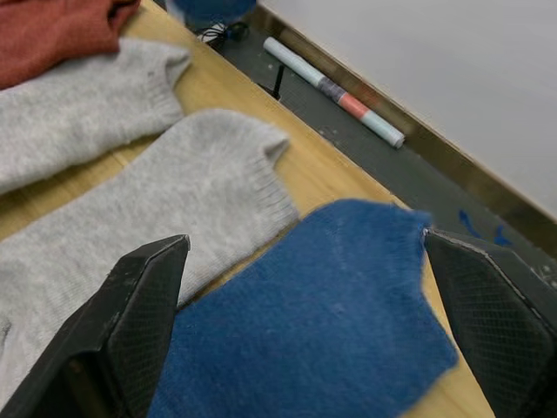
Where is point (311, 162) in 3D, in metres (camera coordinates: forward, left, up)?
(0.215, -0.021, 0.028)

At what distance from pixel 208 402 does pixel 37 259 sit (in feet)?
0.320

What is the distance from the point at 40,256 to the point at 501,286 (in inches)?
6.82

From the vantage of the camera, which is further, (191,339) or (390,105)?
(390,105)

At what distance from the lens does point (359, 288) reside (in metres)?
0.172

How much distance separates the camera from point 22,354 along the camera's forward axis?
133 millimetres

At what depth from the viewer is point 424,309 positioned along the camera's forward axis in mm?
167

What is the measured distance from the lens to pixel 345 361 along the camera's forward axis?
0.496 feet

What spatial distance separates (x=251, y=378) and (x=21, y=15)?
0.890 ft

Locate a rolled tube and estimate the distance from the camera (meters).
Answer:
(335, 91), 1.057 meters

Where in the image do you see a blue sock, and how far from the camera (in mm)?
[323, 322], 159 mm

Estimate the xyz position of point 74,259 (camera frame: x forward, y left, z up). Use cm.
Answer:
(15.8, 9.5, -2.4)

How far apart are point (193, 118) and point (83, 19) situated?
4.14 inches

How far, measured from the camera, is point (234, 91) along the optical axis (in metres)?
0.229

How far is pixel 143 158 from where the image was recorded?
189 mm

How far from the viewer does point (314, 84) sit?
1089 millimetres

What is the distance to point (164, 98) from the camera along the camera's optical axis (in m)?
0.212

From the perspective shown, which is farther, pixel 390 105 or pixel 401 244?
pixel 390 105
